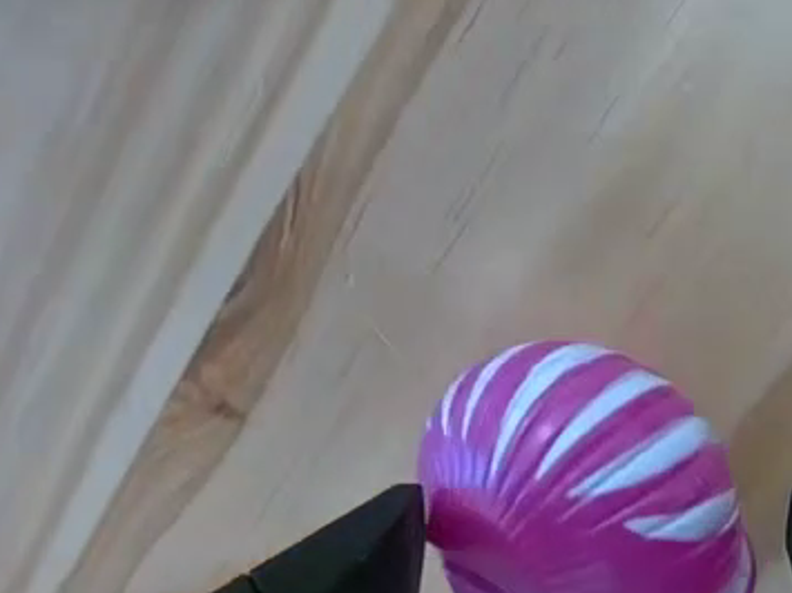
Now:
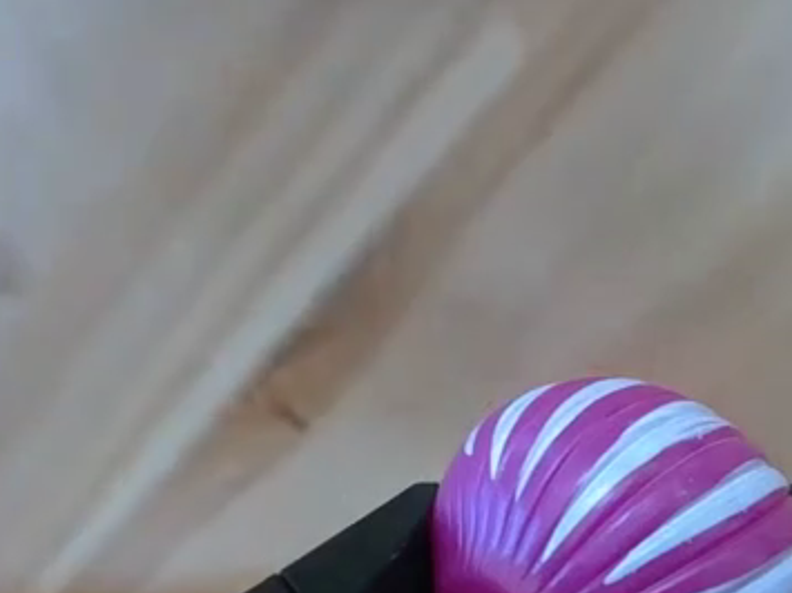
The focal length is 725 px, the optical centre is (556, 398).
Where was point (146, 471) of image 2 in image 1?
[99, 488]
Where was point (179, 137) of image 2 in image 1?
[69, 149]
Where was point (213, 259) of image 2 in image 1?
[124, 265]
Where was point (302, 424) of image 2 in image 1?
[240, 413]
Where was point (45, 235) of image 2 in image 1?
out of view
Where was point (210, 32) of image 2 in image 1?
[79, 40]
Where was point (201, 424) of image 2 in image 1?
[144, 431]
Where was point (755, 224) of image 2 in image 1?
[639, 133]
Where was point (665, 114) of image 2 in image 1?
[533, 41]
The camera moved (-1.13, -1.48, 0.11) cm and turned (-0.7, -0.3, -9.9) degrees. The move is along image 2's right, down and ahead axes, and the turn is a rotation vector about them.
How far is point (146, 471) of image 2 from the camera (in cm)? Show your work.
Same point in image 1: (99, 488)
Lens distortion: small
With the camera's turn undone = (99, 488) rotated by (0.7, 0.3, 9.9) degrees = (97, 400)
Disparity in y = 400 − 471 = -71 px
Pixels from centre = 400 − 398 = 2 px
Depth = (focal length × move down − pixels from centre × move ahead) / disparity = (725 × (-1.48) − 2 × 0.11) / (-71) = (-1073 − 0.22) / (-71) = -1073.22 / (-71) = 15.1 cm
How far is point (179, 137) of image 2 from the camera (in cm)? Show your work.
Same point in image 1: (69, 149)
Lens distortion: small
With the camera's turn undone = (69, 149) rotated by (0.7, 0.3, 9.9) degrees = (123, 60)
Disparity in y = 60 − 137 = -77 px
Pixels from centre = 60 − 398 = -338 px
Depth = (focal length × move down − pixels from centre × move ahead) / disparity = (725 × (-1.48) − (-338) × 0.11) / (-77) = (-1073 − (-37.18)) / (-77) = -1035.82 / (-77) = 13.5 cm
